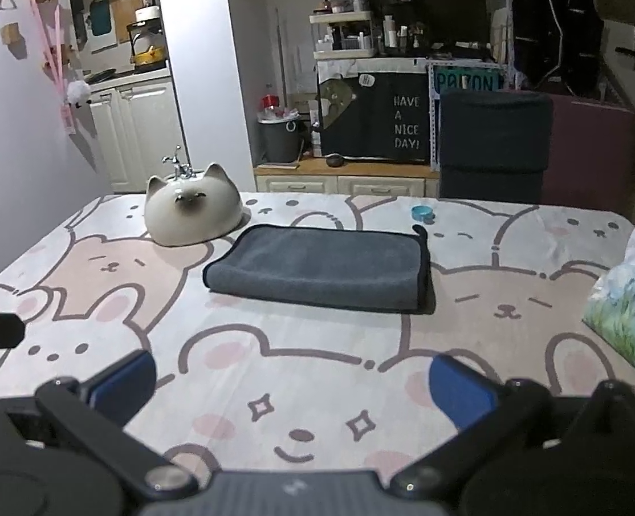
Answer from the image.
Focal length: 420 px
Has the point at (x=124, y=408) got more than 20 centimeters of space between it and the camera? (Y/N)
N

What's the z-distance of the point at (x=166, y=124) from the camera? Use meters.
2.488 meters

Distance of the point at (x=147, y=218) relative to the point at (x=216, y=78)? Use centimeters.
181.5 centimeters

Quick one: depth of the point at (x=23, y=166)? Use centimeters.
101.5 centimeters

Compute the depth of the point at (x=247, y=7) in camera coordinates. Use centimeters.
214.7 centimeters

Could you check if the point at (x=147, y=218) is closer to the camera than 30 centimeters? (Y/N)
N

